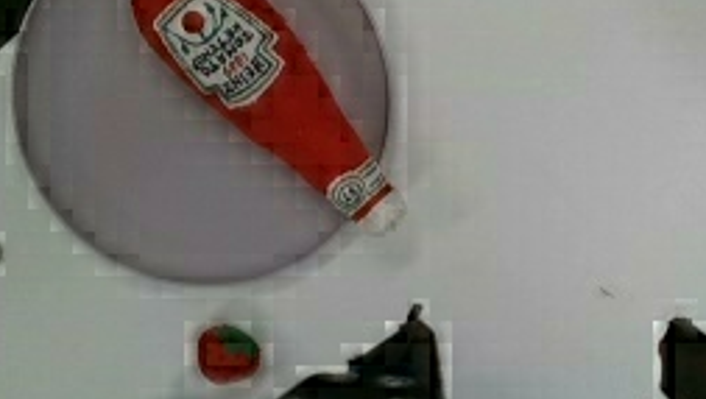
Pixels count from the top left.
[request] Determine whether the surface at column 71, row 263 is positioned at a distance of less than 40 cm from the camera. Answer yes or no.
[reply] No
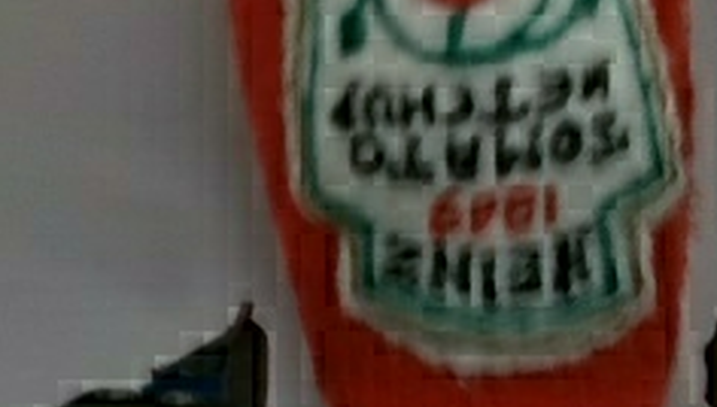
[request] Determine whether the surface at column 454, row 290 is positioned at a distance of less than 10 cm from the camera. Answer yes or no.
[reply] No
